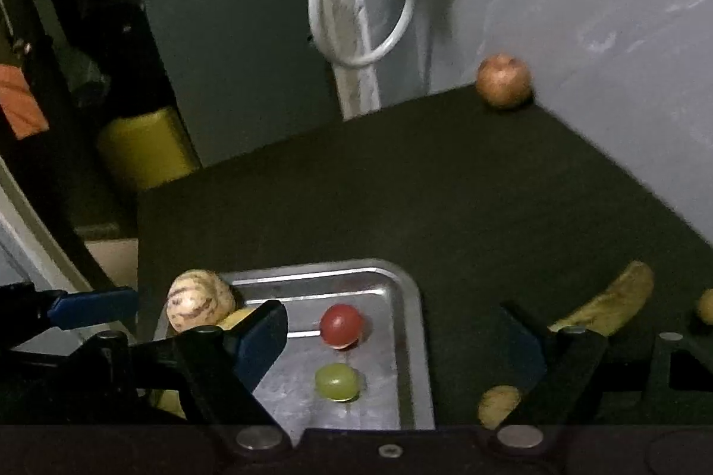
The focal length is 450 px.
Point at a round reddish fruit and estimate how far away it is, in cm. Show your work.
Pixel: (504, 81)
Edges: (474, 84), (532, 79)
Apparent size = √((532 - 474)² + (84 - 79)²) = 58 px
Real size ≈ 6.7 cm
Distance from the camera = focal length × real size / apparent size = 450 × 6.7 / 58 = 52.0 cm
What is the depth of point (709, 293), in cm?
26.5
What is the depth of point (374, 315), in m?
0.319
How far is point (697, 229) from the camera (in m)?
0.339
